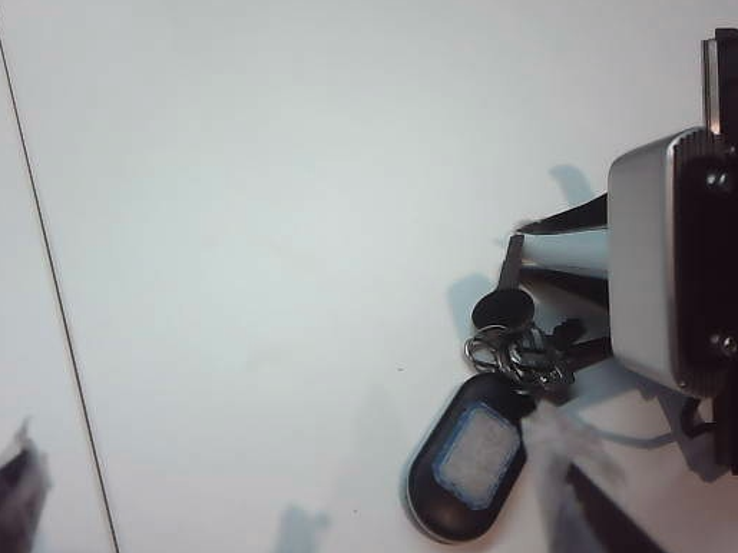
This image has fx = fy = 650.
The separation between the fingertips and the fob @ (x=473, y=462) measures seventeen centimetres.
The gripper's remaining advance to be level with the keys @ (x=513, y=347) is sixteen centimetres.
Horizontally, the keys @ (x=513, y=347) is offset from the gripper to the right.
